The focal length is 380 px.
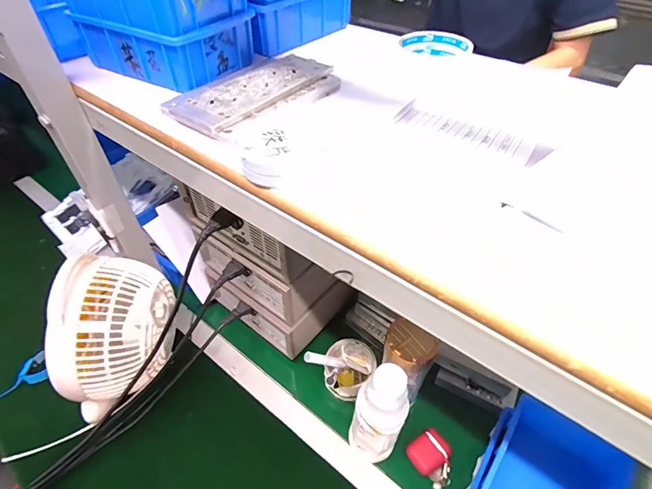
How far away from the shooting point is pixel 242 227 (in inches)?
20.60

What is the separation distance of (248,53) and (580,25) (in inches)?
31.51

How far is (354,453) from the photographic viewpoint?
22.77 inches

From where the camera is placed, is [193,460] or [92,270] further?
[193,460]

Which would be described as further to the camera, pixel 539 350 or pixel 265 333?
pixel 265 333

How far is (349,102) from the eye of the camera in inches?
17.45

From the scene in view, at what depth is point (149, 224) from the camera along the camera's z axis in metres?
0.759

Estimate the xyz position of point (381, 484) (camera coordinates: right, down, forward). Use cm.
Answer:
(8.1, 35.4, 55.9)

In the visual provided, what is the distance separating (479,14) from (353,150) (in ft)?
2.743

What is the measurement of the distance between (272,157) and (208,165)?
0.290 ft

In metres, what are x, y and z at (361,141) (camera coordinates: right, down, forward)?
(0.035, -0.102, 0.377)

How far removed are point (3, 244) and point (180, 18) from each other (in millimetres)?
810

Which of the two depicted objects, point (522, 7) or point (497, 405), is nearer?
point (497, 405)

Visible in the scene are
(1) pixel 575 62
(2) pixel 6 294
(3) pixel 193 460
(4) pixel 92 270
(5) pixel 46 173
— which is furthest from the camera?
(5) pixel 46 173

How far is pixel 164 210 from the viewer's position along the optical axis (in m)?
0.748

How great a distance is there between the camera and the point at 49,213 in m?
0.924

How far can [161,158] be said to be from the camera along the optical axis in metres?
0.554

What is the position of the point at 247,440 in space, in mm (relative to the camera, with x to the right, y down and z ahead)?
(-129, 321, 620)

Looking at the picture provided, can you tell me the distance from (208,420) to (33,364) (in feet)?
1.081

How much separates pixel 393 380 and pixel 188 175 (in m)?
0.428

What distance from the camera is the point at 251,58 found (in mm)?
505

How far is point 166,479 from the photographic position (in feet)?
1.889

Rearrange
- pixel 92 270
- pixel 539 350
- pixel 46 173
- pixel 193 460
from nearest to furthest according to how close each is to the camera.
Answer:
pixel 539 350 < pixel 92 270 < pixel 193 460 < pixel 46 173
